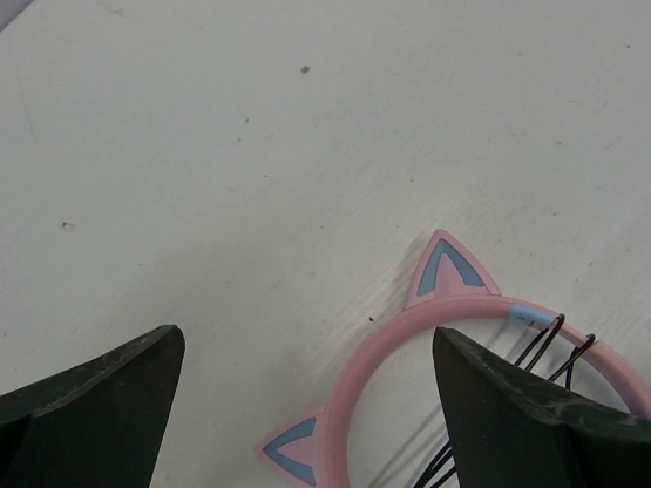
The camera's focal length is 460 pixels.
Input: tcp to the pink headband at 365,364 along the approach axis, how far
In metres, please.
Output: Roughly 0.052 m.
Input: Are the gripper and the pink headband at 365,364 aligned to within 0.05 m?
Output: No.
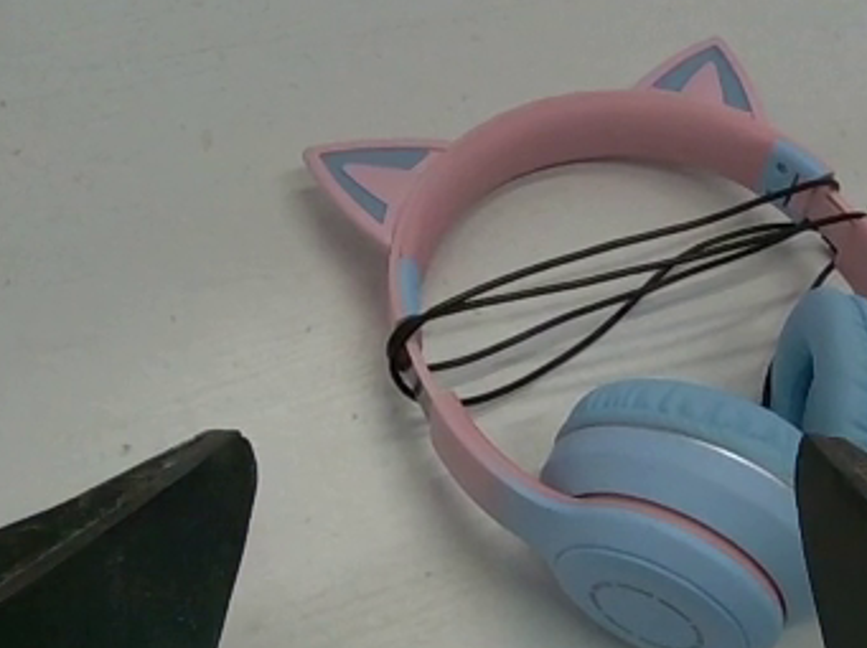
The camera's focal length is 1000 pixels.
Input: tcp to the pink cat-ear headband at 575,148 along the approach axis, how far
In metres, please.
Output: Roughly 0.212 m.
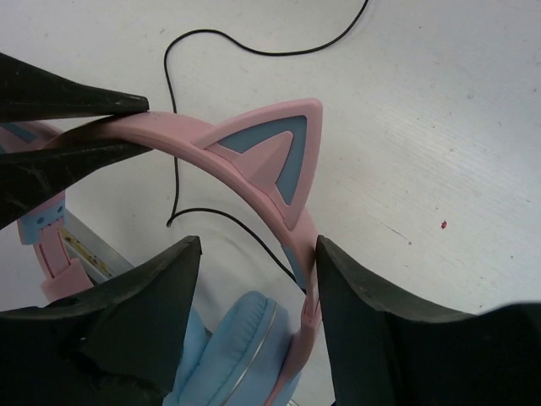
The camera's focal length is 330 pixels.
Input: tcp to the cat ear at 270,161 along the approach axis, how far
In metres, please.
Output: Roughly 0.011 m.
